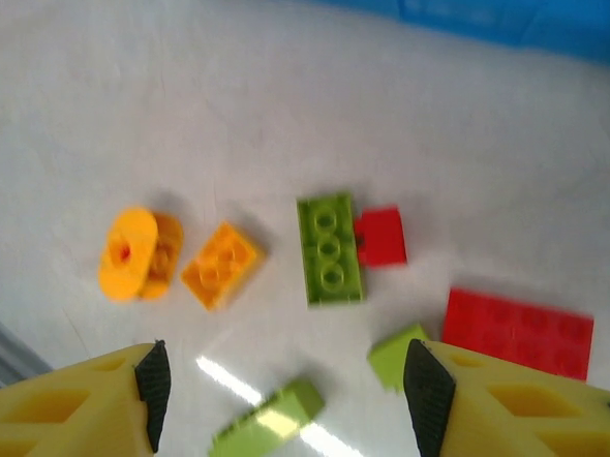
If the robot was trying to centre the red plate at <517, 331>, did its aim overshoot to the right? No
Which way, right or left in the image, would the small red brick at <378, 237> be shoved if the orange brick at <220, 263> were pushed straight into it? Right
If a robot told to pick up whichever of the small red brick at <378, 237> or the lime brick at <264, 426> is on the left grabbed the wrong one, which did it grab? The small red brick
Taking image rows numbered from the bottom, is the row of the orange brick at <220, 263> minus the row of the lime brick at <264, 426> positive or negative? Positive
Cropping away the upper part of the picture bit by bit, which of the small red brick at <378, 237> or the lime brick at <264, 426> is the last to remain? The lime brick
